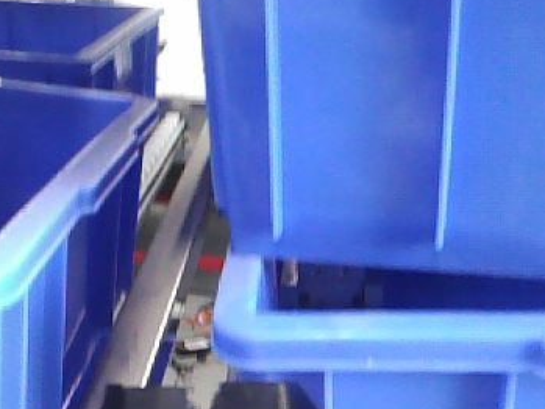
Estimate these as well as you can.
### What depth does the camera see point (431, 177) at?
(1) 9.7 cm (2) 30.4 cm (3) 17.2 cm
(2)

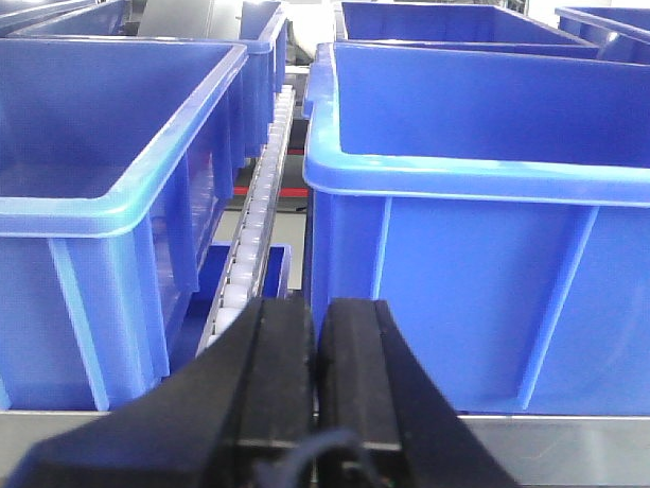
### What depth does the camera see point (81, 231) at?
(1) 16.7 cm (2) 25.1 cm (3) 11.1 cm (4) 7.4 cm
(2)

